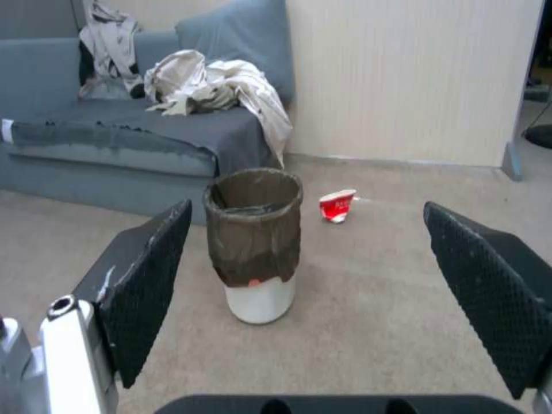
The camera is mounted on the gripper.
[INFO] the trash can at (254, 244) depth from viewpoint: 62.6 centimeters
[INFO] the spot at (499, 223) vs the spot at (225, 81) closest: the spot at (499, 223)
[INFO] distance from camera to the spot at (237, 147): 108.9 centimeters
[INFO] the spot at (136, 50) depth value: 164.7 centimeters
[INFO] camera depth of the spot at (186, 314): 75.4 centimeters
